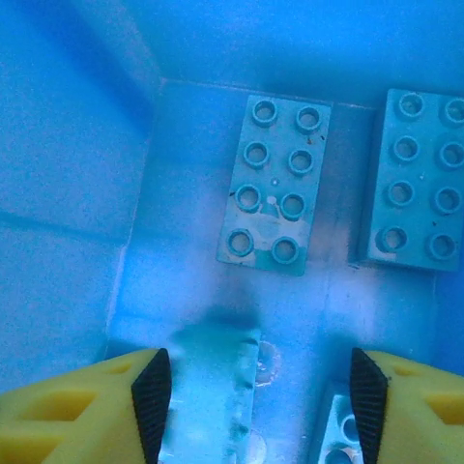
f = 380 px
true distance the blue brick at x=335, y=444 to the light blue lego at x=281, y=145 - 0.11 m
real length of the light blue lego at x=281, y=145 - 0.06 m
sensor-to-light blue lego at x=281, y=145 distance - 0.14 m
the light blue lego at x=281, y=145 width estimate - 0.03 m
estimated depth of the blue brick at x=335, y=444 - 0.13 m
